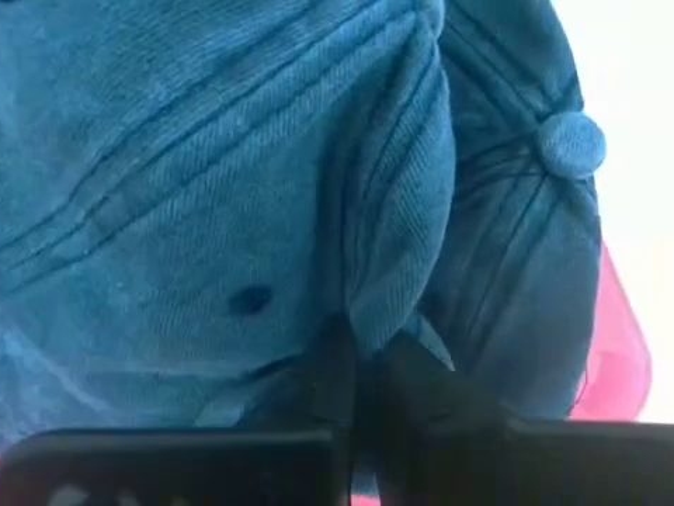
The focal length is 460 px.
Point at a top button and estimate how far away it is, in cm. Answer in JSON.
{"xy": [569, 141], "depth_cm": 10.8}
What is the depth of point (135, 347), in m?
0.107
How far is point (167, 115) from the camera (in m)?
0.089
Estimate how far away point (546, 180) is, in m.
0.110
